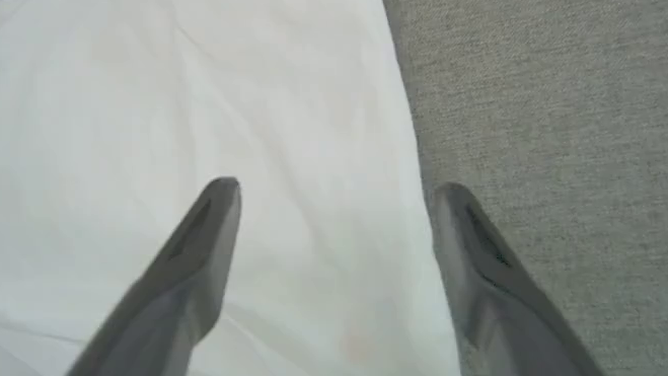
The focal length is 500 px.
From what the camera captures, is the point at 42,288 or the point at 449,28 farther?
the point at 42,288

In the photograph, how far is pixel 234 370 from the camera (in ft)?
0.51

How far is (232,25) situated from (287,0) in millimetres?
21

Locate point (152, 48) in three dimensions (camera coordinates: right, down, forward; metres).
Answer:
(-0.066, -0.051, 0.174)

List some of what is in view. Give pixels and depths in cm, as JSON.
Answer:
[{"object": "fabric", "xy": [127, 138], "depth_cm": 17.6}]

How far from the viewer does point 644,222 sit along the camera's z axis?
5.14 inches

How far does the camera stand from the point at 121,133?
177mm

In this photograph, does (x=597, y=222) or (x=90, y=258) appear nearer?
(x=597, y=222)

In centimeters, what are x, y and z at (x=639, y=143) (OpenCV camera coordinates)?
(8.2, -1.2, 13.4)

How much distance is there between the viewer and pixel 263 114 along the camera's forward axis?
0.512 ft

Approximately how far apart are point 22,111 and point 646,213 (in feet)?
0.72

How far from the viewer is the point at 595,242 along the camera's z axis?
0.13 m

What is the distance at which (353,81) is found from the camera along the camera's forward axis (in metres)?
0.15

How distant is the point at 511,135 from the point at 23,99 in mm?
187

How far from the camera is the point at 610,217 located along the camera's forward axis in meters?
0.13

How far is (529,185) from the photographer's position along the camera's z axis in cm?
14.2

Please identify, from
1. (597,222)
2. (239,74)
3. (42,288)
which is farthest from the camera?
(42,288)

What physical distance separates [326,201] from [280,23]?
0.191 feet
